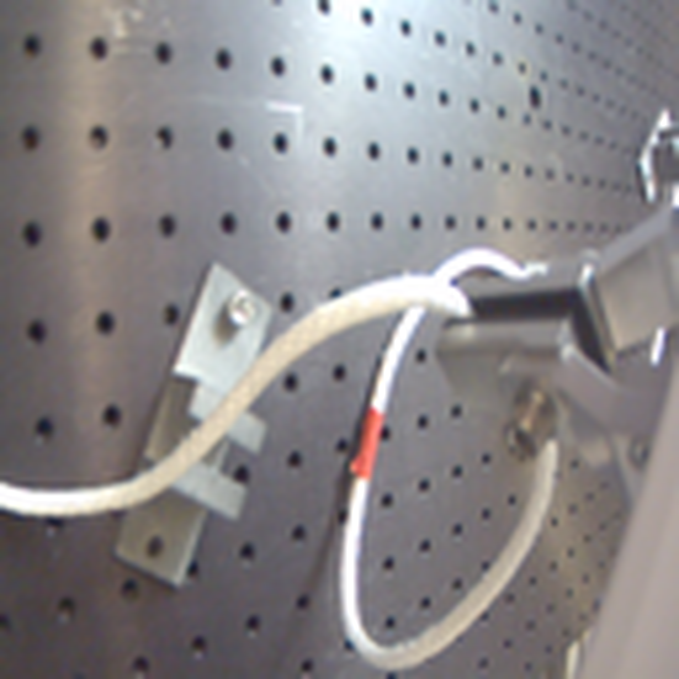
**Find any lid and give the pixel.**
can't see any lid

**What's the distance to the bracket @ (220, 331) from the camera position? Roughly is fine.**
0.21 metres

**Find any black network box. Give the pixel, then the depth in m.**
black network box not visible

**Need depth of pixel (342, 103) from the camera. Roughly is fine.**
0.24 metres

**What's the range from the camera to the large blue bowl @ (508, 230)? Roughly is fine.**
not in view

